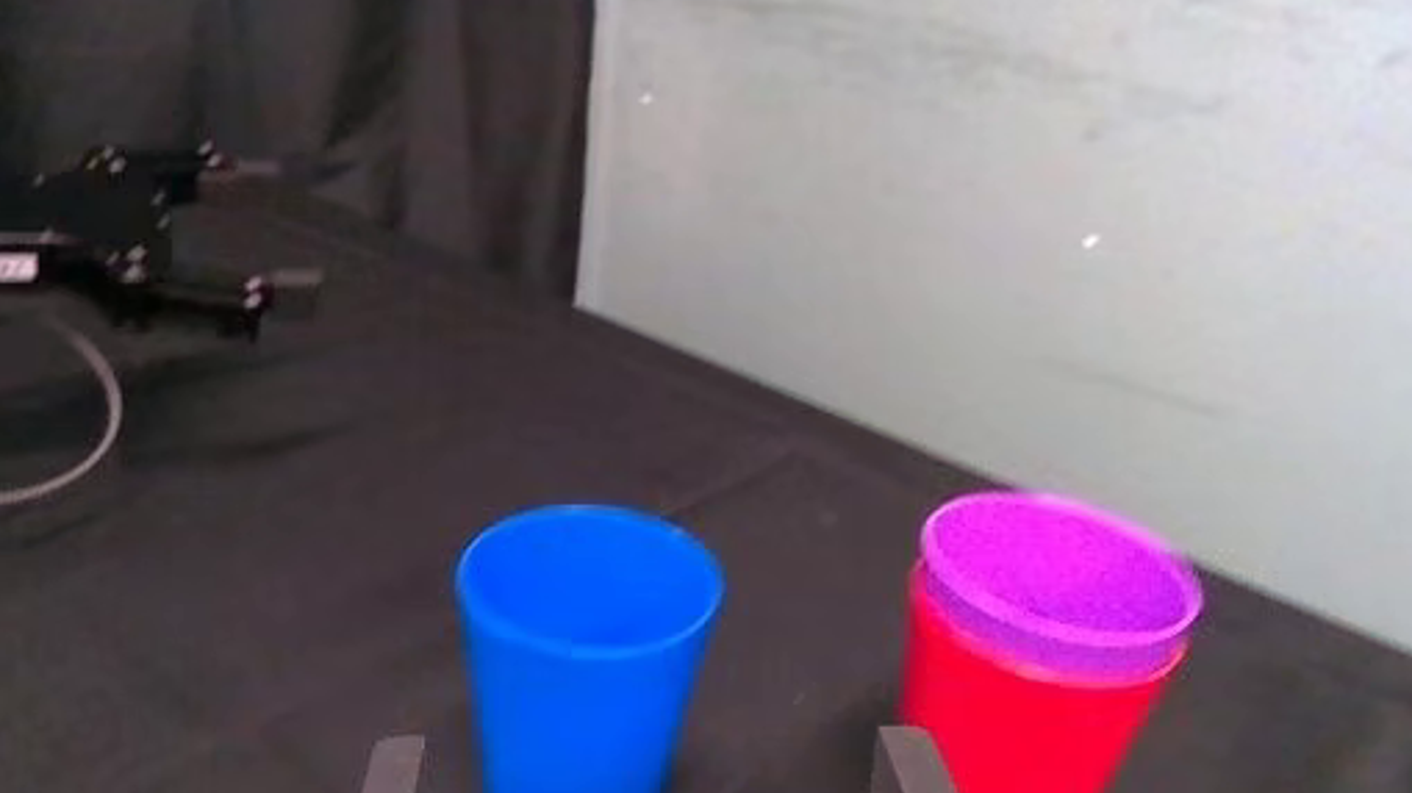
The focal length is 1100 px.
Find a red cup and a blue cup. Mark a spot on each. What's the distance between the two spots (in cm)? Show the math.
Red cup: pixel (1025, 738), depth ~ 25.5 cm
Blue cup: pixel (589, 680), depth ~ 24.4 cm
Difference in the image plane ~ 10.4 cm
Depth difference = 25.5 - 24.4 = 1.1 cm
Total distance = sqrt(difference in the image plane**2 + depth difference**2) = sqrt(10.4**2 + 1.1**2) = 10.5 cm
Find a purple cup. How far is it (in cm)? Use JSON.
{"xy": [1058, 580], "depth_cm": 29.7}
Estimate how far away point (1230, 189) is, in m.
0.656
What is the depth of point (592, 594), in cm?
30.2
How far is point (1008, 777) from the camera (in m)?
0.263
